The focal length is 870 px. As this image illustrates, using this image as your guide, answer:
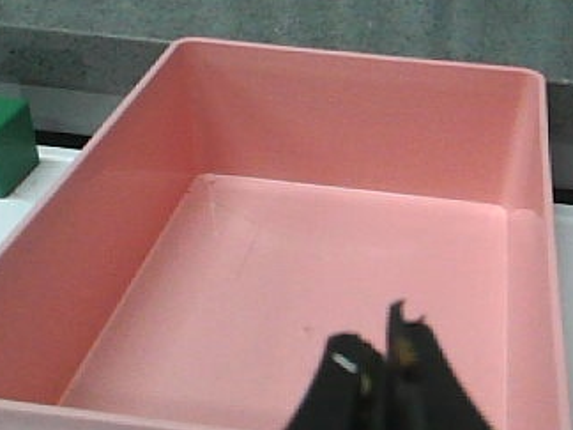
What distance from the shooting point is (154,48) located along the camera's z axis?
591 millimetres

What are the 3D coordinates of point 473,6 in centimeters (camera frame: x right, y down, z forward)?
(14.4, -16.2, 65.7)

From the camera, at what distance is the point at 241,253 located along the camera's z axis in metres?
0.545

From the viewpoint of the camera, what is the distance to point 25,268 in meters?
0.407

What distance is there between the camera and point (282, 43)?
0.596 meters

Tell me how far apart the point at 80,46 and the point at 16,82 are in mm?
62

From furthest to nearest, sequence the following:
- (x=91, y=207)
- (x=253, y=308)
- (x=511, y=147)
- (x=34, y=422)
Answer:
(x=511, y=147) → (x=253, y=308) → (x=91, y=207) → (x=34, y=422)

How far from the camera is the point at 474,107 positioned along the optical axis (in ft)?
1.787

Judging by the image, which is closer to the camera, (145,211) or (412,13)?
(145,211)

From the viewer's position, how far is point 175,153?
22.63 inches

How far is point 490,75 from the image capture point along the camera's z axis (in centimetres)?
53.1

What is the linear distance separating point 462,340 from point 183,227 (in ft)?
0.641

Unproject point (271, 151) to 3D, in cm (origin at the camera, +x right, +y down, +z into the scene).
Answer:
(-1.0, -4.4, 59.7)

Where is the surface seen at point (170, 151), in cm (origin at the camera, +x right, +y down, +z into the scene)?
(-7.4, -4.1, 56.4)

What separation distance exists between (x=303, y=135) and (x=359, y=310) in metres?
0.140

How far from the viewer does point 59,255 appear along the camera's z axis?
17.12 inches

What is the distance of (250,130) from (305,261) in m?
0.107

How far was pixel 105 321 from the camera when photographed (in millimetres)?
495

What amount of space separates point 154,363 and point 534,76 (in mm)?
280

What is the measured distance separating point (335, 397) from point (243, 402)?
0.362 meters

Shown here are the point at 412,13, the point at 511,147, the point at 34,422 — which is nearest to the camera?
the point at 34,422

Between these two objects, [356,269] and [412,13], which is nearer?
[356,269]

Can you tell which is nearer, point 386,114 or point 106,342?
point 106,342
